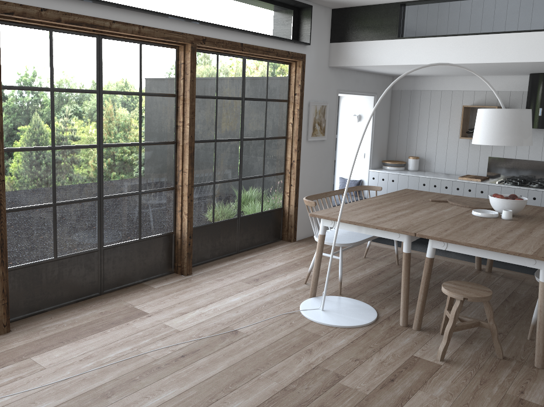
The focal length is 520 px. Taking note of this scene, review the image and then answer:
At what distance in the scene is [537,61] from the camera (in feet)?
16.6

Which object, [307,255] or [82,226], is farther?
[307,255]

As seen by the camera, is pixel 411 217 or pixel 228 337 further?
pixel 411 217

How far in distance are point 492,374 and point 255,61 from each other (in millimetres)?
3728

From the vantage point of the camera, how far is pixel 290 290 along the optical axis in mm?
4694

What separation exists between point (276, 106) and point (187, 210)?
182cm

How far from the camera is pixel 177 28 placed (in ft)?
14.4

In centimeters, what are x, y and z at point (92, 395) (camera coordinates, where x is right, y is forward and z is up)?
(-100, 290, -108)

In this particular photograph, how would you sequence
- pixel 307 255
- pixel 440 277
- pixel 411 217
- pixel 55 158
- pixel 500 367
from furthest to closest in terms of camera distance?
pixel 307 255 > pixel 440 277 > pixel 411 217 > pixel 55 158 > pixel 500 367

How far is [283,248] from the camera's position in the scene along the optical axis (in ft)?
19.9

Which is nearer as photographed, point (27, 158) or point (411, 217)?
point (27, 158)

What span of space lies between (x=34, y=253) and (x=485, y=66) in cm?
494

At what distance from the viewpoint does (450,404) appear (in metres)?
3.01

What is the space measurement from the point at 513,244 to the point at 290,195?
301 cm

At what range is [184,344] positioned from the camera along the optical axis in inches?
140

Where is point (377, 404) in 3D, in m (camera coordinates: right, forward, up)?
(0.59, 2.97, -1.13)

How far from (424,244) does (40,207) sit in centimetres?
503

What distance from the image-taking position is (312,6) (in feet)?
19.5

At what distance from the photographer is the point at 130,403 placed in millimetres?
2850

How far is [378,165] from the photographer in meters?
7.95

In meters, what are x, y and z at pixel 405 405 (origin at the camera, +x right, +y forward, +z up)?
(0.75, 2.98, -1.14)

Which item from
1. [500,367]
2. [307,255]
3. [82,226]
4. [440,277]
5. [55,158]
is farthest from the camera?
[307,255]

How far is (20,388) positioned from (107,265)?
152cm
